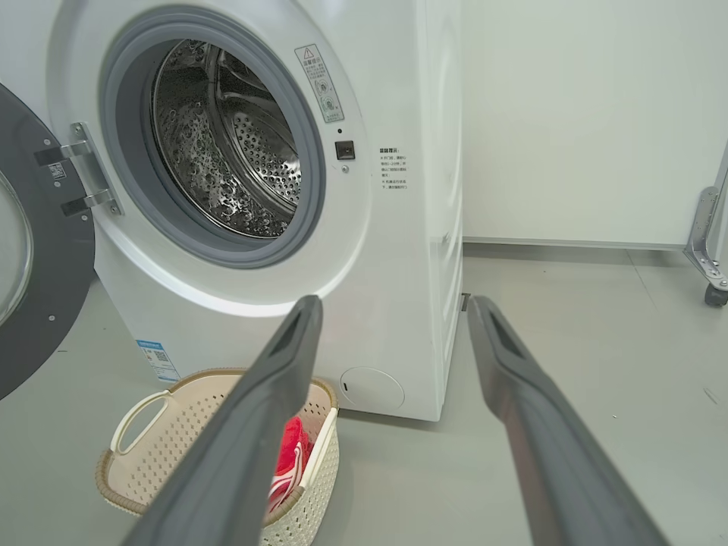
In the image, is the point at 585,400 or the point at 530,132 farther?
the point at 530,132

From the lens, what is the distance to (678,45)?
74.2 cm

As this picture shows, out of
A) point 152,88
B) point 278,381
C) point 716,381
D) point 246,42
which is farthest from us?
point 716,381

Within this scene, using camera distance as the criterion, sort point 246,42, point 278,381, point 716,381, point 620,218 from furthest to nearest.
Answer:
point 620,218 > point 716,381 > point 246,42 > point 278,381

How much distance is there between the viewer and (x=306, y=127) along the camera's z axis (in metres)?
0.447

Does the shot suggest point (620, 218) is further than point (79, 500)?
Yes

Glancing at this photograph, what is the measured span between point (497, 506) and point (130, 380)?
808 mm

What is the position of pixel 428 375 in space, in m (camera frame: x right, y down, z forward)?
(0.097, 0.156, 0.561)

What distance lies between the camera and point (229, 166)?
0.834 m

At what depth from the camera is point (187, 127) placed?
27.94 inches

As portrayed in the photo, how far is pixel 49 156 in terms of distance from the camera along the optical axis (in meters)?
0.510

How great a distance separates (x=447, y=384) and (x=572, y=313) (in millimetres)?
389

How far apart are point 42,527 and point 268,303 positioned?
50.4cm

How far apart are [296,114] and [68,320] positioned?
0.443 metres

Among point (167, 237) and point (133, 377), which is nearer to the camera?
point (167, 237)

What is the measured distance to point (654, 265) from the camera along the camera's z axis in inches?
39.59

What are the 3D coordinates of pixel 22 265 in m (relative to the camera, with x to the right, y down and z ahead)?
(-0.444, -0.010, 0.484)

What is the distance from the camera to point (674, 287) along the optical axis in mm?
909

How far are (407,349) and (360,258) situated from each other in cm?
15.9

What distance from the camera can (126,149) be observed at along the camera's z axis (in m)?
0.549

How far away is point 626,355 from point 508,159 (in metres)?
0.540

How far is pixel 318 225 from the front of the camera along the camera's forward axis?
20.01 inches

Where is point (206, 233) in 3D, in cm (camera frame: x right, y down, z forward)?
(-25.8, -6.5, 61.9)
